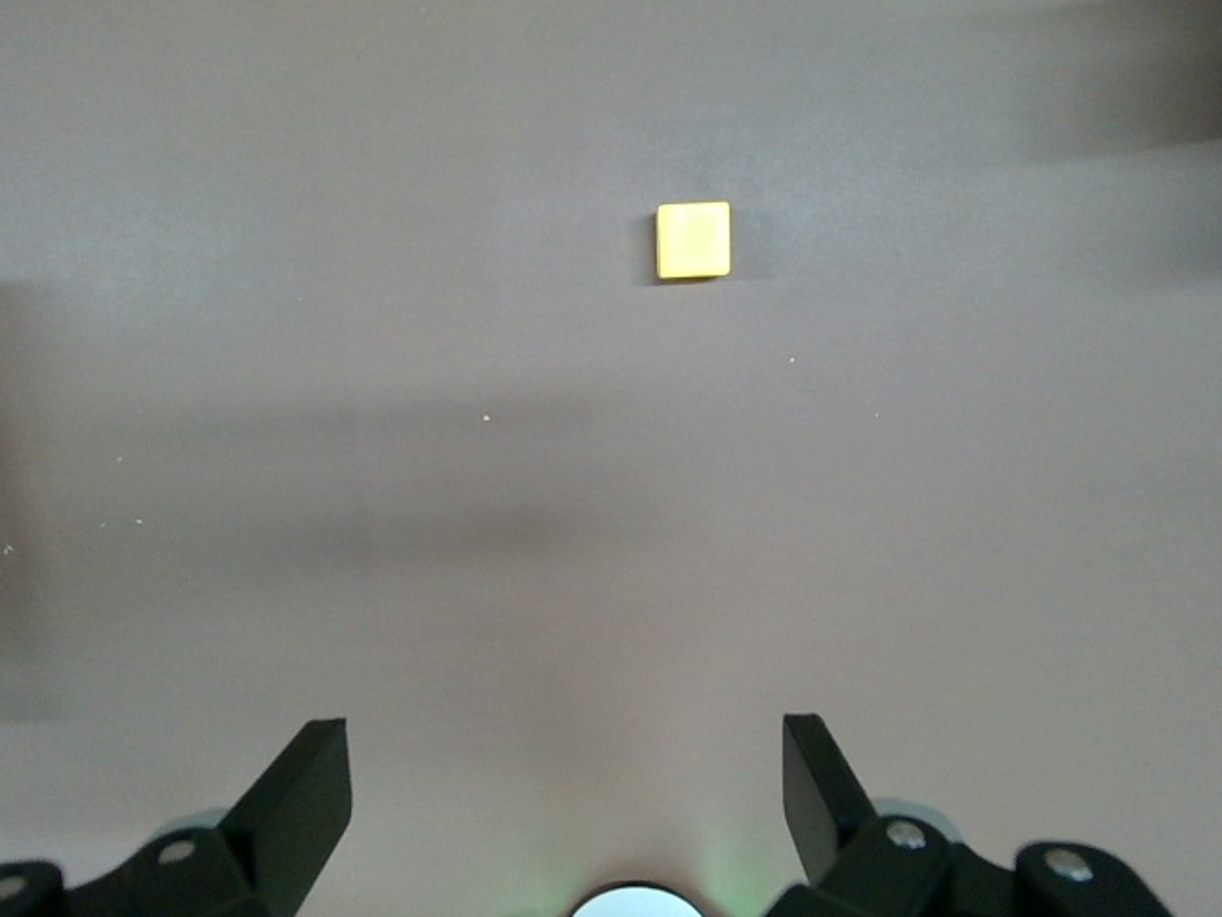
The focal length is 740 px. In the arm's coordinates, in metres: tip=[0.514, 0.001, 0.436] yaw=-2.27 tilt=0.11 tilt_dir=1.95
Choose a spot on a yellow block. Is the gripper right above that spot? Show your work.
Yellow block: at (695, 241)
Where the gripper would land: (625, 418)
Gap right in the image ≈ 0.053 m
Gap up in the image ≈ 0.133 m
Image right, in the arm's axes = (cos(yaw), sin(yaw)) = (cos(-2.27), sin(-2.27)) = (-0.644, -0.765)
Image up, in the arm's axes = (-sin(yaw), cos(yaw)) = (0.765, -0.644)
Move = gap right × image right + gap up × image up = 0.053 × (-0.644, -0.765) + 0.133 × (0.765, -0.644) = (0.068, -0.126) m
Goal = tip + move = (0.514, 0.001) + (0.068, -0.126) = (0.582, -0.125) m
Distance to move = √(0.068² + (-0.126)²) = 0.143 m
Lined up (within 0.02 m)? 0.143 ≥ 0.02, so no
